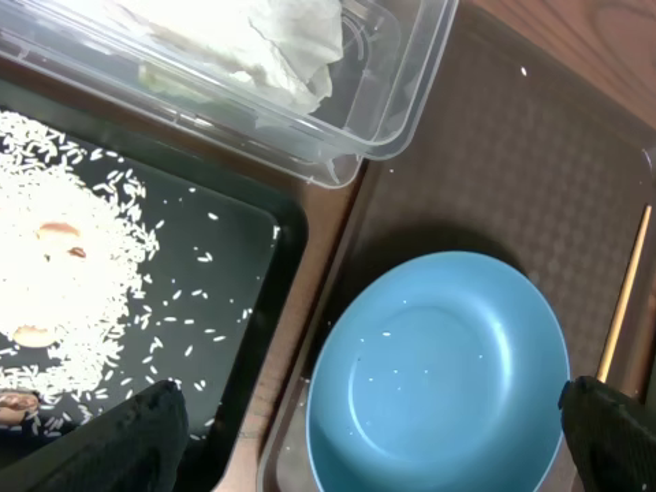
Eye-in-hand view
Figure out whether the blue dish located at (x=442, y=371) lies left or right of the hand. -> I'd say right.
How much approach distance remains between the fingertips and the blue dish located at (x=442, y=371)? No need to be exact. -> 19 cm.
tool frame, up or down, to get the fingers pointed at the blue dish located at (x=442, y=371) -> It's down.
